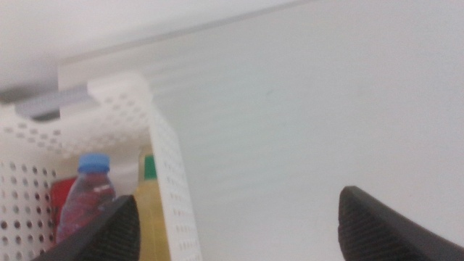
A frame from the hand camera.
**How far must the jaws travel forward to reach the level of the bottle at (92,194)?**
That'd be 20.5 centimeters.

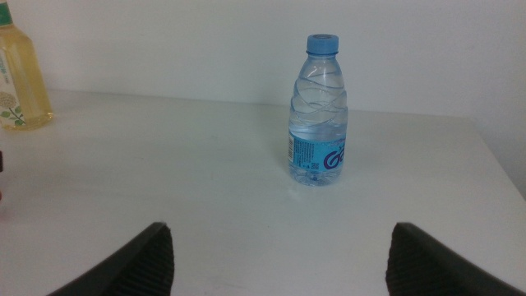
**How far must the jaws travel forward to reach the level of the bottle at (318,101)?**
That'd be 27.2 centimeters.

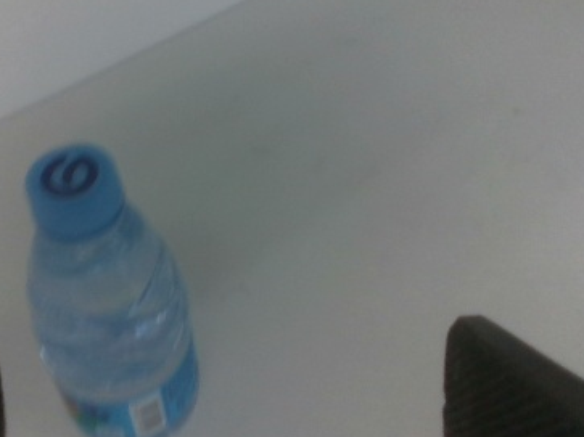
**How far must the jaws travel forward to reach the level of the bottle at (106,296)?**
That'd be 14.0 centimeters.

